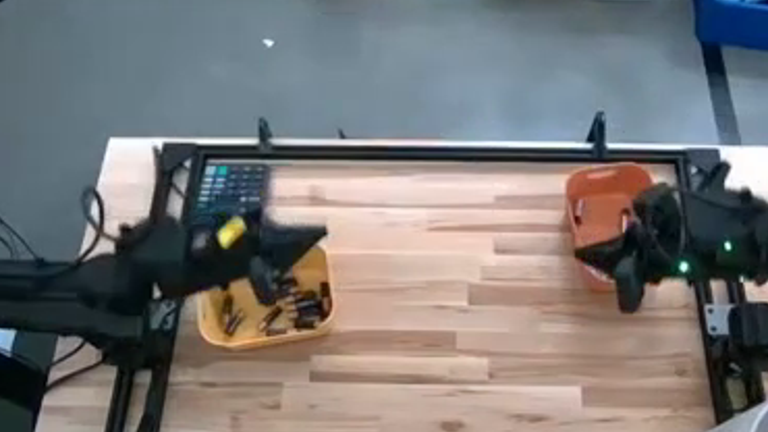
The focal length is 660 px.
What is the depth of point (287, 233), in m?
0.83
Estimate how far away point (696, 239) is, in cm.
72.4
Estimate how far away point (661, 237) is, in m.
0.72
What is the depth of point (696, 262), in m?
0.72
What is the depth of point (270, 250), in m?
0.79
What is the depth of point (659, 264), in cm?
74.4
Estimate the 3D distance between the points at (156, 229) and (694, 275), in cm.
59.7
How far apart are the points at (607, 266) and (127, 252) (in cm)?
55.2
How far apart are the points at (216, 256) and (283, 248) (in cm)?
7.9
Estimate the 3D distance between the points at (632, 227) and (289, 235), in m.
0.42
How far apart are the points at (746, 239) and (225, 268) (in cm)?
57.7
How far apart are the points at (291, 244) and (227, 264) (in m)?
0.08
